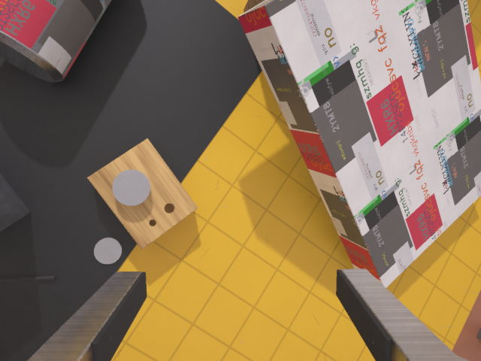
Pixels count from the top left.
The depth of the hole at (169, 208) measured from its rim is 0.9 cm.
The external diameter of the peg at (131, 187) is 2.6 cm.
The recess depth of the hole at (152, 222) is 0.6 cm.
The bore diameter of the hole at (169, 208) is 0.8 cm.
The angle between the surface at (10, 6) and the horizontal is 2 deg.
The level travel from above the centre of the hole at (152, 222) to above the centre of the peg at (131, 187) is 3.0 cm.
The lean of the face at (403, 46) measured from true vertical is 69 deg.
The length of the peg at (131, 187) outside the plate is 1.1 cm.
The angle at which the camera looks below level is 75 deg.
